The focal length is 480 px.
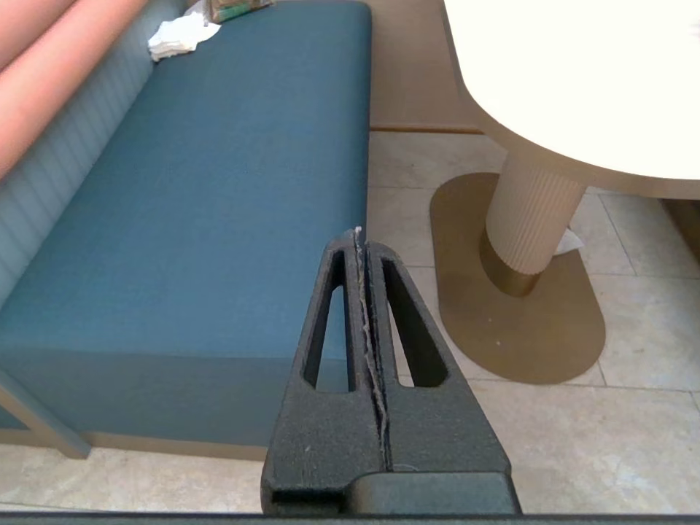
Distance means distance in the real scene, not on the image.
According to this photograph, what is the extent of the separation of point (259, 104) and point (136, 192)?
311 mm

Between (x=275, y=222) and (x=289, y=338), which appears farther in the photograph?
(x=275, y=222)

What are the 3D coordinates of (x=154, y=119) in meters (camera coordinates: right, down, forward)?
(-0.381, -0.275, 0.887)

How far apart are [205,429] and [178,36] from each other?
0.906 metres

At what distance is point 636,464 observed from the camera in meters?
0.947

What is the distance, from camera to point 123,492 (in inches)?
34.34

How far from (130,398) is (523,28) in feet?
2.274

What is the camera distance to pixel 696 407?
103.7 centimetres

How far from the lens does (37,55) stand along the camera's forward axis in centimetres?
57.4

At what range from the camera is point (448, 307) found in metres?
1.157

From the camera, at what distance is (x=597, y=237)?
134.8cm

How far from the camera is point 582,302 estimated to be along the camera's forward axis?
1172 mm

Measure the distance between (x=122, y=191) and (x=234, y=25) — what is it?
2.110 feet

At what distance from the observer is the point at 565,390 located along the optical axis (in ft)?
3.420

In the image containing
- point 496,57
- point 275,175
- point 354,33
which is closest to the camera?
point 496,57

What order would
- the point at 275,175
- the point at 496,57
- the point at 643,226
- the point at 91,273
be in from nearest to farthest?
the point at 496,57 → the point at 91,273 → the point at 275,175 → the point at 643,226

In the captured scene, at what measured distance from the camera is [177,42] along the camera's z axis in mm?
1085

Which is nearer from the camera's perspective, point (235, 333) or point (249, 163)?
point (235, 333)

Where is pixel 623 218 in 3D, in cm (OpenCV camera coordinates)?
(77.0, -12.4, 140.1)

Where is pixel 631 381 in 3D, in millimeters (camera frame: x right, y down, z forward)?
(606, 260, 1067)

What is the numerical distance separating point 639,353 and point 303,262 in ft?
2.894

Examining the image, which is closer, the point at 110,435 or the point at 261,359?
the point at 261,359

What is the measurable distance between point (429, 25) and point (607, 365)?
1040 mm
